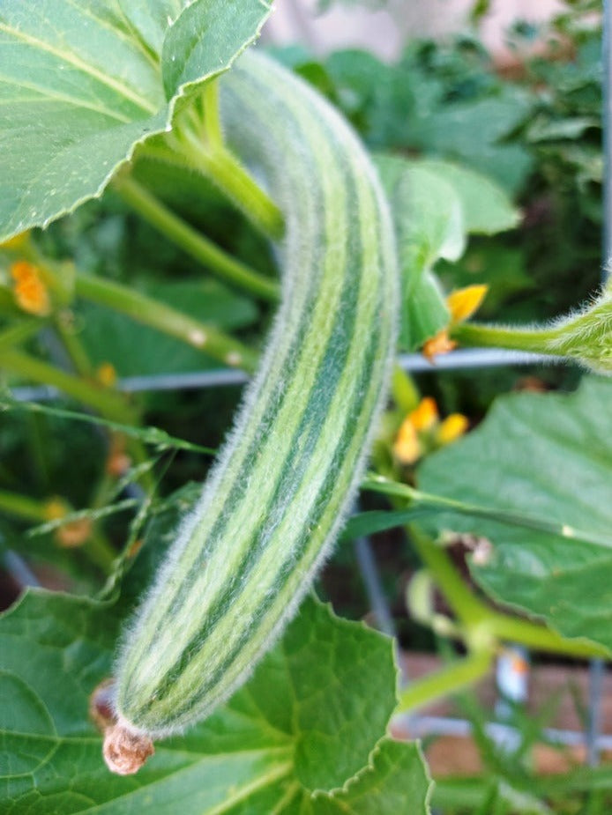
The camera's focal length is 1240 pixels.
Width of the striped cucumber at column 279, row 418 greater than 30 mm? Yes or no? Yes.
What's the real length of the yellow flower at column 30, row 289, longest dimension (mm)? 25 mm.
what depth is the striped cucumber at column 279, row 418 at
[mm] 378 mm.
In the real world, how wide is the dried brown flower remnant (mm)? 14 mm.
Camera-to-green leaf at column 421, row 242 range (mm)? 433 mm.
